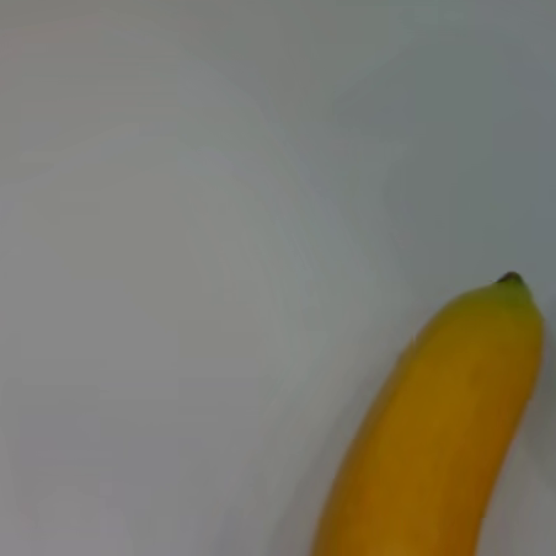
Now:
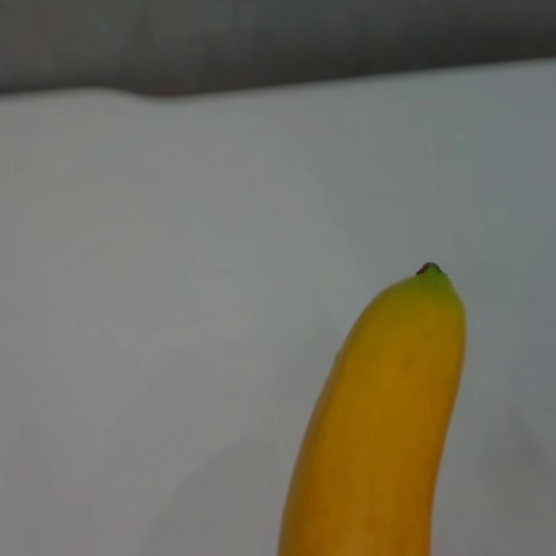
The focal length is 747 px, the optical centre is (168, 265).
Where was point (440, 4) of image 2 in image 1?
out of view
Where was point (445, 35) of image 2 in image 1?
out of view
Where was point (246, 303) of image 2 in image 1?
[117, 144]
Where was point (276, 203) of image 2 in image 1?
[148, 30]
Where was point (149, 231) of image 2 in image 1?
[0, 78]
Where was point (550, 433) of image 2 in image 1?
[460, 241]
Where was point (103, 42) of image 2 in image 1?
out of view
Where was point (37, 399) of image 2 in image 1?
out of view
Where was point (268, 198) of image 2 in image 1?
[139, 26]
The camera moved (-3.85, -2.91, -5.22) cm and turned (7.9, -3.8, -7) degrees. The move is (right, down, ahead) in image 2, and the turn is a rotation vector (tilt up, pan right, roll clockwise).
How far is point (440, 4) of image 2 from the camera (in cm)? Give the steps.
Match in image 1: out of view, so can't triangulate
Estimated depth ≈ 53.7 cm
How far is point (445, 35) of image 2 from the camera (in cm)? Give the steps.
Match in image 1: out of view, so can't triangulate
Estimated depth ≈ 55.4 cm
